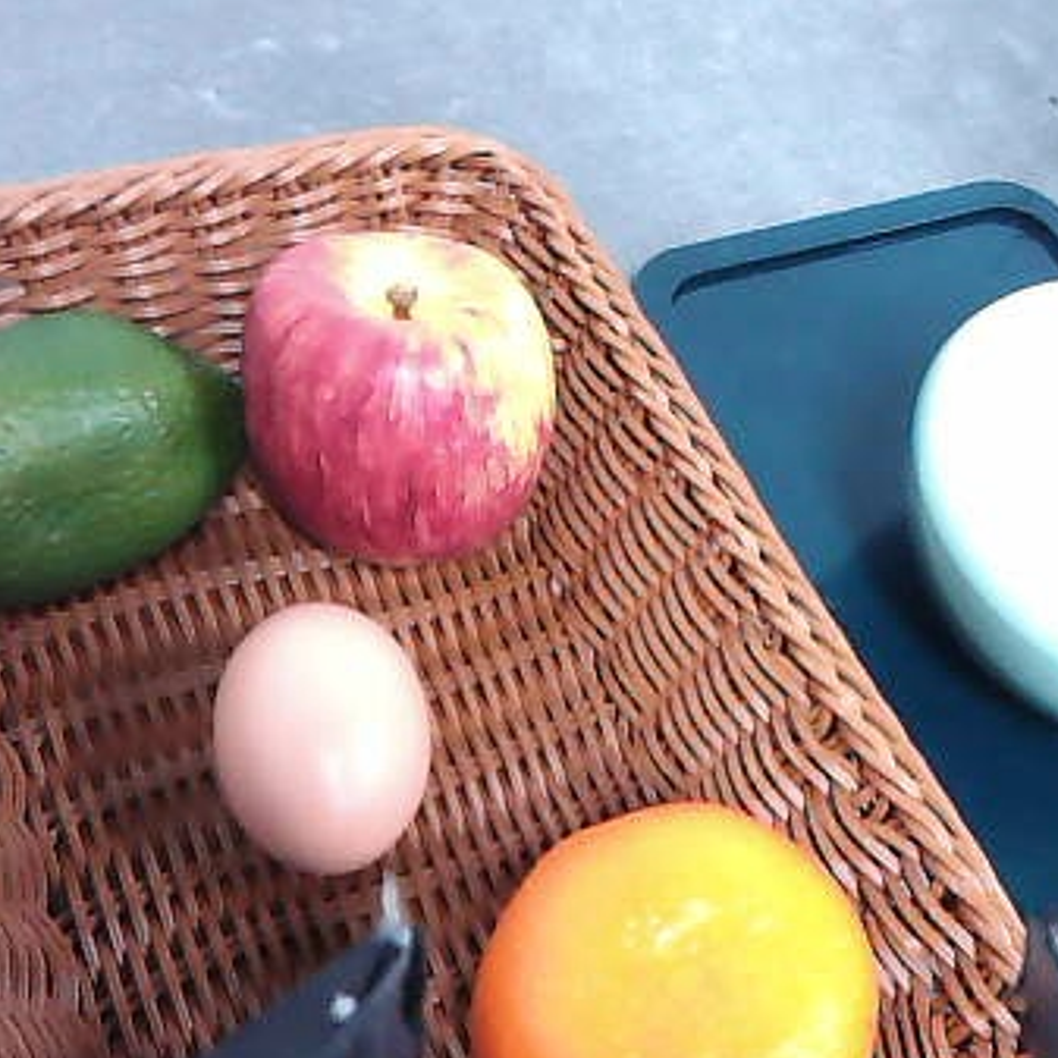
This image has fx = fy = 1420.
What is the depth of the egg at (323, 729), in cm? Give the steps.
Physical size ≈ 5.7 cm
Endpoints: (323, 604), (323, 874)
Size in the image = 874 - 604 = 270 px
Depth = focal length · physical size / size in the image = 1420 · 5.7 / 270 = 30.0 cm
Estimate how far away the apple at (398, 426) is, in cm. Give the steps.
Physical size ≈ 7.5 cm
Endpoints: (398, 233), (398, 560)
Size in the image = 560 - 233 = 327 px
Depth = focal length · physical size / size in the image = 1420 · 7.5 / 327 = 32.6 cm
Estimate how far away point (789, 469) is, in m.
0.414
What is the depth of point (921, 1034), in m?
0.288
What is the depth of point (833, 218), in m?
0.467
